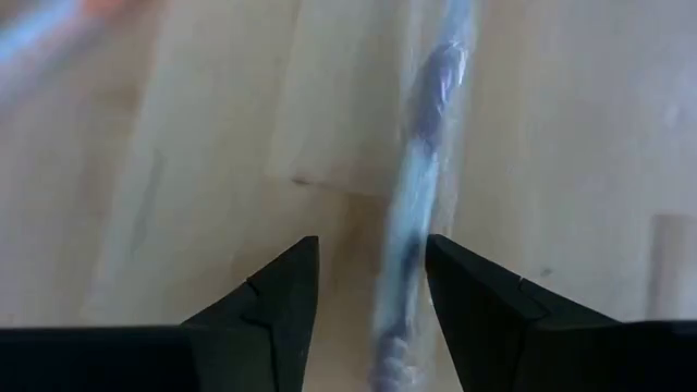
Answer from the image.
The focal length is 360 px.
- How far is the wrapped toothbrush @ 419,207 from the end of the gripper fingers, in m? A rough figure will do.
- 0.02 meters.
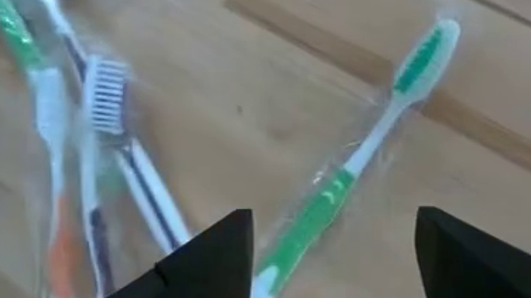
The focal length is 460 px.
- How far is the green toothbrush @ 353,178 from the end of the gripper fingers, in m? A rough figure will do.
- 0.07 meters.
